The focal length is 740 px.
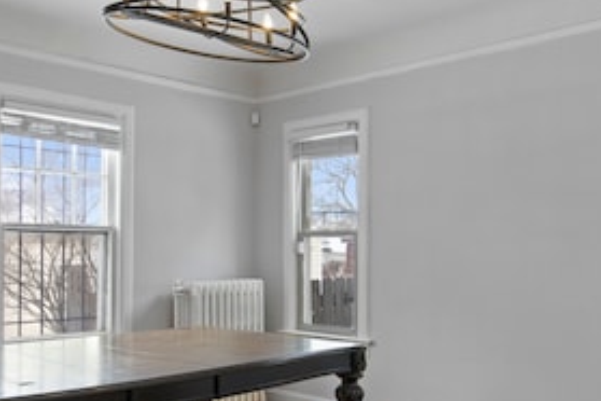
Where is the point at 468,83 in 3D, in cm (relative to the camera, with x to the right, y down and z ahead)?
(101, -71, 462)

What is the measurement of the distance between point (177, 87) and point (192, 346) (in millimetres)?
2569

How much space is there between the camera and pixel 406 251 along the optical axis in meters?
4.85

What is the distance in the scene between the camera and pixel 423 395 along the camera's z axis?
4.70m

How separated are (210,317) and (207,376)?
98.4 inches

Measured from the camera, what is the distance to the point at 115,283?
4.87m

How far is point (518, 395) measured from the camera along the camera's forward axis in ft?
14.0

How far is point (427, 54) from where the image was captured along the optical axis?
4806mm

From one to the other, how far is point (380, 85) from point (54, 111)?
2.13 m

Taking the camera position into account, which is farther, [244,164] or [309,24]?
[244,164]

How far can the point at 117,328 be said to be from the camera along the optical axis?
16.0ft

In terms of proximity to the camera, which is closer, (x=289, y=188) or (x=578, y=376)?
(x=578, y=376)

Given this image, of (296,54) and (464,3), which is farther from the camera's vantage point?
(464,3)

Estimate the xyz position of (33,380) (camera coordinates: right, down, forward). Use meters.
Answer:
(-0.87, 0.59, 2.33)

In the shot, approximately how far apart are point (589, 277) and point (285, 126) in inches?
97.6

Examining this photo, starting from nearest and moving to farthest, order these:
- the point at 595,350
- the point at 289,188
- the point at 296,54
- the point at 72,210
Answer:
the point at 296,54, the point at 595,350, the point at 72,210, the point at 289,188

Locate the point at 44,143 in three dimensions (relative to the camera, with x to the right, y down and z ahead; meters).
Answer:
(-1.62, -0.36, 4.58)

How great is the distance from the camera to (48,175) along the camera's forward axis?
4604 mm

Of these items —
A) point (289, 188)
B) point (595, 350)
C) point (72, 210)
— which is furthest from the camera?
point (289, 188)

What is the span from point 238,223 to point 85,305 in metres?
1.41

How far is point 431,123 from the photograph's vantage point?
4773 millimetres

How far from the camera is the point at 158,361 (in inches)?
110

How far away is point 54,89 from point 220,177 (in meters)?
1.47
